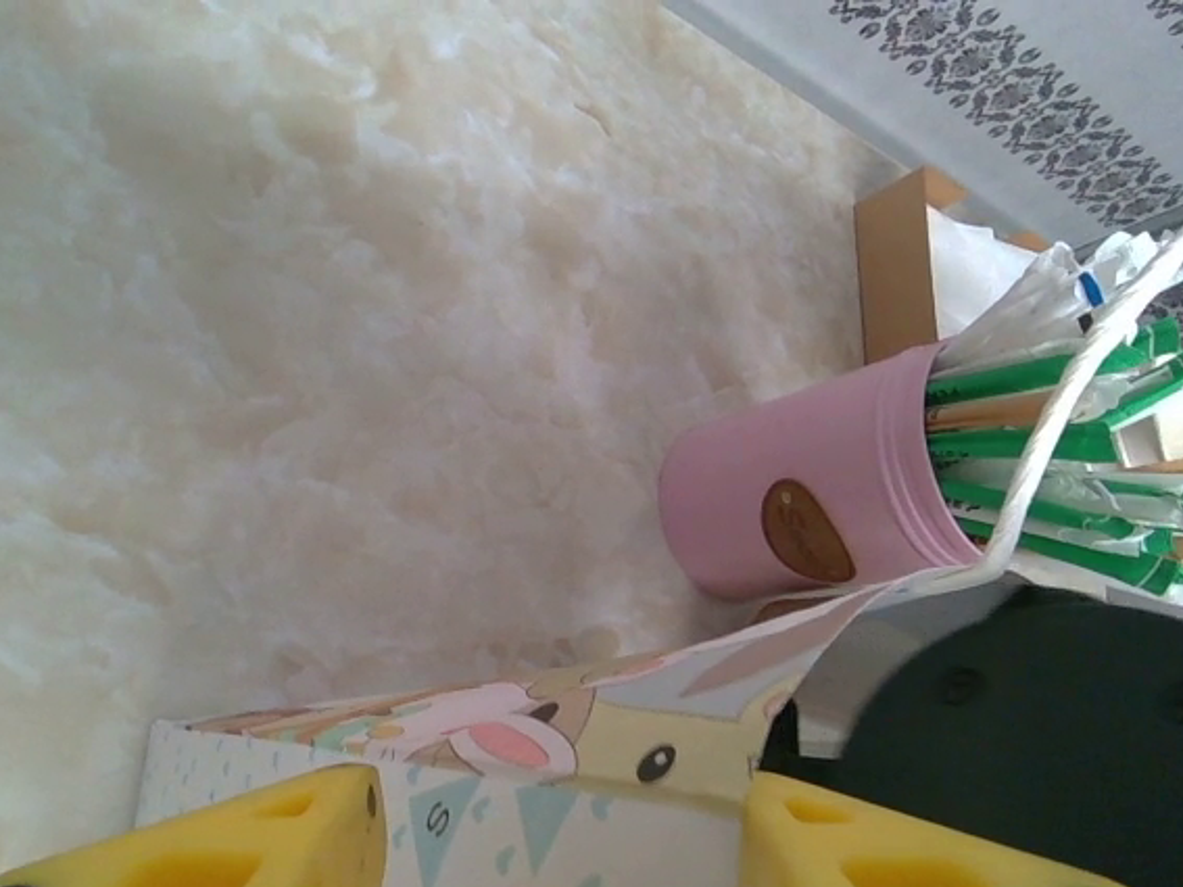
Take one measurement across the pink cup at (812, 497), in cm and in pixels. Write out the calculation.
Physical size ≈ 9.1 cm
Endpoints: (792, 396), (829, 582)
Size in the image = sqrt((829 - 792)^2 + (582 - 396)^2) = 190 px
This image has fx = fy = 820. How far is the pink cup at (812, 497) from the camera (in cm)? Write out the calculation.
Distance from the camera = focal length * physical size / size in the image = 820 * 9.1 / 190 = 39.3 cm
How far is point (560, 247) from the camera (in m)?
0.45
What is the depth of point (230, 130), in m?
0.35
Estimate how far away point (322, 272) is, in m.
0.36
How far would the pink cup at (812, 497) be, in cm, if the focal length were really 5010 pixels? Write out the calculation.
Distance from the camera = focal length * physical size / size in the image = 5010 * 9.1 / 190 = 240.0 cm
